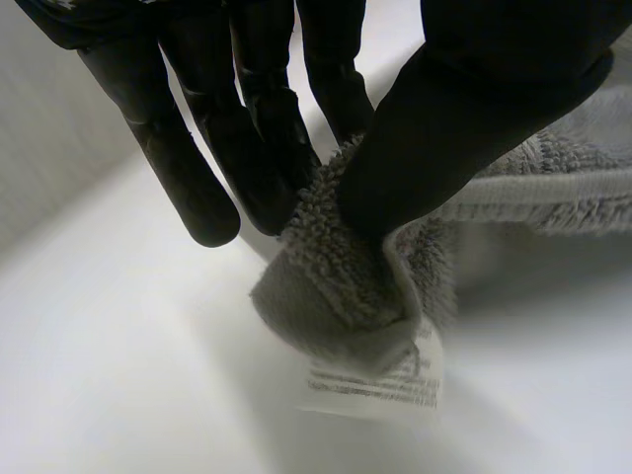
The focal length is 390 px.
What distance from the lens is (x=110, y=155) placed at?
0.576 metres

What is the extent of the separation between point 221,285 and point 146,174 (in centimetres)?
34.2

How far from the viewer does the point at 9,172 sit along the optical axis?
0.510 m

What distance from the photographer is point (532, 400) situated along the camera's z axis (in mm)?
154

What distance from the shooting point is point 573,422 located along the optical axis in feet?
0.480

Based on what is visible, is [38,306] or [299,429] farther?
[38,306]

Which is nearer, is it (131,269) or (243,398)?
(243,398)

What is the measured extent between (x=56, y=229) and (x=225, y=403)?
1.599ft

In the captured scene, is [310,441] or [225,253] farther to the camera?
[225,253]

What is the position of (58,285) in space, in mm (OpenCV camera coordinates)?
(-279, 49, 416)

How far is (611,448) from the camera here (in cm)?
13.9

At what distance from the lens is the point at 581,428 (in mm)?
145

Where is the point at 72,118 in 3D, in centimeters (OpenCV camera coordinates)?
(-33.9, -16.8, 53.2)

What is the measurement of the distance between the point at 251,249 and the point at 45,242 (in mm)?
410

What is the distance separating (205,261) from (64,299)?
182mm

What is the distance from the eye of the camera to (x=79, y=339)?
321mm

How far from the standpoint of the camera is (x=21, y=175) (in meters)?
0.519

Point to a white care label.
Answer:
(380,379)
